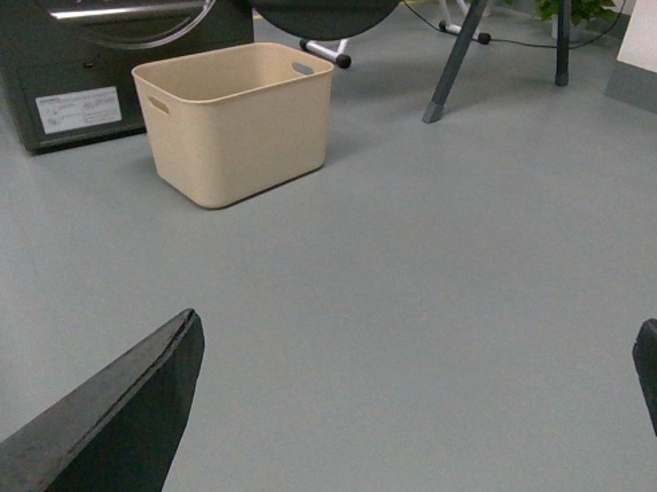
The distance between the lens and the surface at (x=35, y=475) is 64 mm.
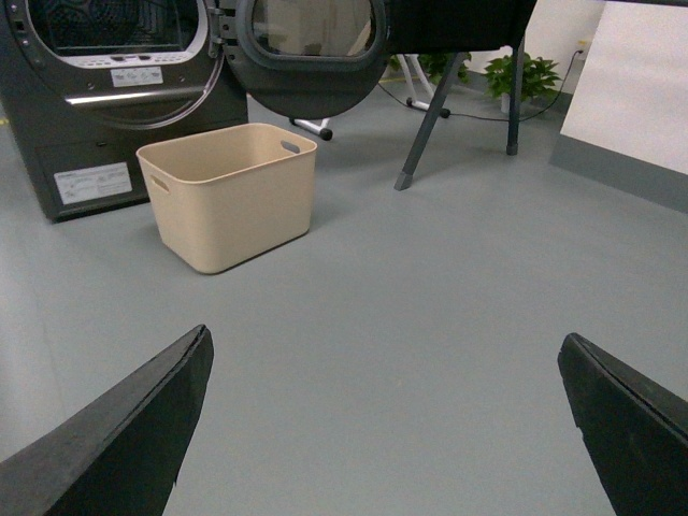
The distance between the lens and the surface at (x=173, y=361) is 83 mm.
